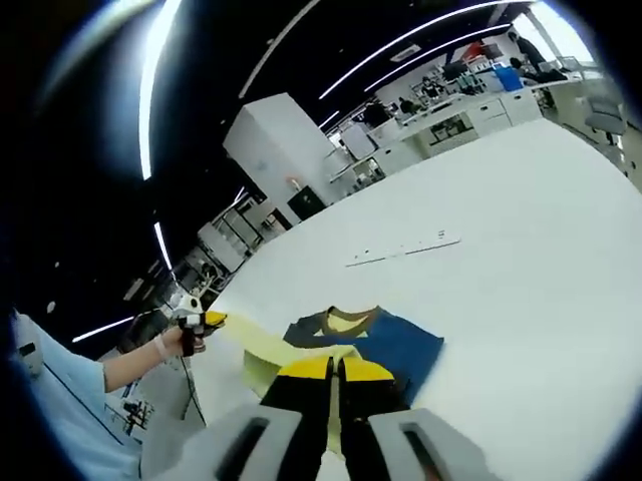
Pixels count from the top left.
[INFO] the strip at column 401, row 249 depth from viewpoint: 0.435 meters.
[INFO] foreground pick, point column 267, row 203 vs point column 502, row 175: Point column 502, row 175.
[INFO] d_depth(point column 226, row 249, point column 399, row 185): 4.625 meters.
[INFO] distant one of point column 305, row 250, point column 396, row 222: Point column 305, row 250.
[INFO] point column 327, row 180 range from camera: 2.920 meters.
